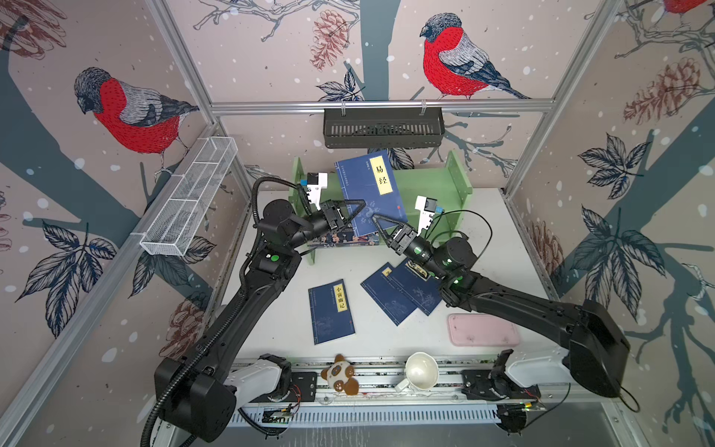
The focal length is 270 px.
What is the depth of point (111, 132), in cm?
61.6
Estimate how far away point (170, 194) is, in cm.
72.7
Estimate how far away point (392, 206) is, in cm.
63.6
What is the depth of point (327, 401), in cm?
72.4
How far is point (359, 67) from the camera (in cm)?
87.8
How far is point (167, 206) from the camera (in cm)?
71.4
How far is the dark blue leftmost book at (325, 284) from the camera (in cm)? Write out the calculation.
True size ≈ 12.2 cm
Edges: (308, 289), (342, 278)
Size in pixels = sqrt((342 - 308)^2 + (289 - 278)^2) = 36 px
Depth = focal length * true size / size in pixels = 270 * 12.2 / 36 = 91.5 cm
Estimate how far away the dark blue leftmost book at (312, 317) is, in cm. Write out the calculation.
True size ≈ 17.7 cm
Edges: (308, 289), (315, 345)
Size in pixels = sqrt((315 - 308)^2 + (345 - 289)^2) = 56 px
Depth = focal length * true size / size in pixels = 270 * 17.7 / 56 = 85.3 cm
